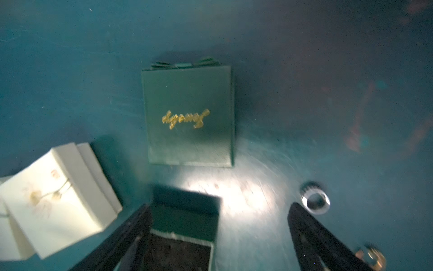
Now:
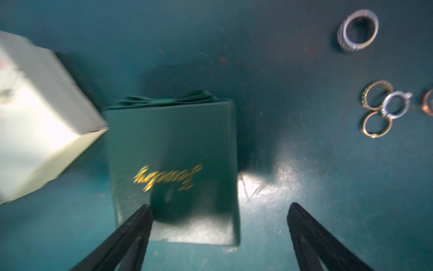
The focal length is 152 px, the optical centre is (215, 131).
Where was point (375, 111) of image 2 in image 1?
hidden
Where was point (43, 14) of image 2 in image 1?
[87, 115]
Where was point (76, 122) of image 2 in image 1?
[100, 214]
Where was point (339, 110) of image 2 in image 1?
hidden
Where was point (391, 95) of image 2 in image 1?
hidden
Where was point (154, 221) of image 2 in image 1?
moved
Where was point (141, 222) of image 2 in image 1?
on the gripper
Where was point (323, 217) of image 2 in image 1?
out of view
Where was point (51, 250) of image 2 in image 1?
out of view
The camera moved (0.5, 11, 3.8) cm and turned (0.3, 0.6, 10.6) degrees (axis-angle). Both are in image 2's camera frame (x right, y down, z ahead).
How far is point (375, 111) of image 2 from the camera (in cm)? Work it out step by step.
Same point in image 1: hidden, so can't triangulate
Estimated depth ~ 11.6 cm
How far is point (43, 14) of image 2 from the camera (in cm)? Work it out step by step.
Same point in image 1: (87, 115)
Lens distortion: small, but non-square pixels can throw off triangulation
Estimated depth ~ 13.6 cm
